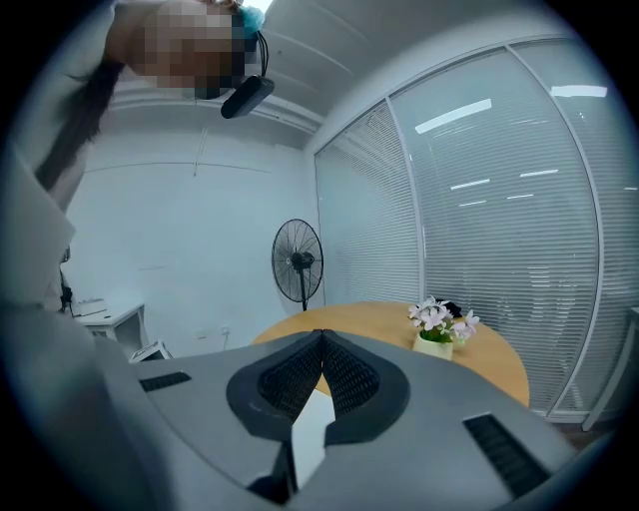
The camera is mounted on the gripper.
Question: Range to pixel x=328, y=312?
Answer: Around 852 millimetres.

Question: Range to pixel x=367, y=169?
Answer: Around 1170 millimetres.

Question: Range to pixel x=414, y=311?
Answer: Around 413 millimetres.

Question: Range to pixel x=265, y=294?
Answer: Around 1600 millimetres.

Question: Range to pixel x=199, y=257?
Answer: Around 1255 millimetres.

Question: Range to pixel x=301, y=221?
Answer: Around 1397 millimetres.

